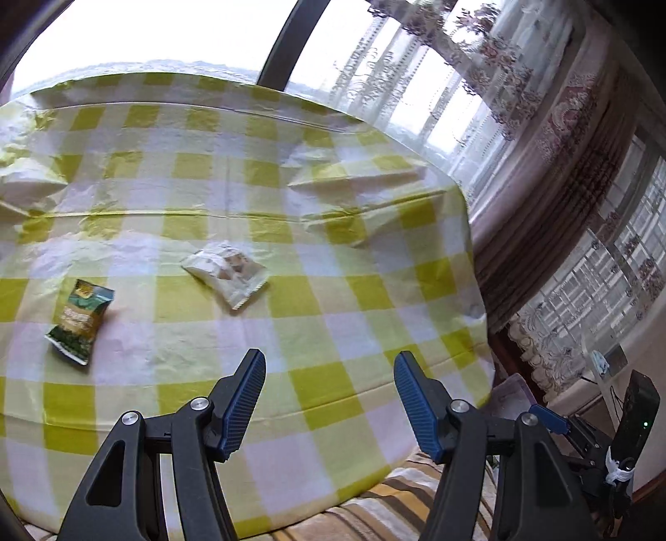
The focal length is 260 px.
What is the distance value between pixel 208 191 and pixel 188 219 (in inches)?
2.35

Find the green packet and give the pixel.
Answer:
(79, 320)

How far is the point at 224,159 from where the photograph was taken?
13.35 inches

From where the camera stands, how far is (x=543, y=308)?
130.0 centimetres

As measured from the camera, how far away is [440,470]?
0.502ft

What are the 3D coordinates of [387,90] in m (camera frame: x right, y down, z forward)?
(0.166, -0.552, 0.552)

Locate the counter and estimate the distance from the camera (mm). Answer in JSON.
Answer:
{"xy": [333, 258], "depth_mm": 345}

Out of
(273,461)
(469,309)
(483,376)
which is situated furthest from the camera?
(469,309)

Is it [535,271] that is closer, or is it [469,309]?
[469,309]

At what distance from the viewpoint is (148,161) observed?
271 mm

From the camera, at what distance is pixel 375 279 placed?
35.2 cm

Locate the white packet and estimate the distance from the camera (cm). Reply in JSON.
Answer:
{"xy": [227, 273], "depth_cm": 23.5}

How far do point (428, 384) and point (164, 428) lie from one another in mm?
96

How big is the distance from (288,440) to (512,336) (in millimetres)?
1941

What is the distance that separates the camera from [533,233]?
1.22m

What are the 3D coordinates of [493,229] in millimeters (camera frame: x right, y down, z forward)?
(713, -252, 928)

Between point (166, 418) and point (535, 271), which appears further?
point (535, 271)

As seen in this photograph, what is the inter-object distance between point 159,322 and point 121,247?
0.361 ft

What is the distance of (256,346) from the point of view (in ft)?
0.71

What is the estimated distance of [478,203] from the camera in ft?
3.42
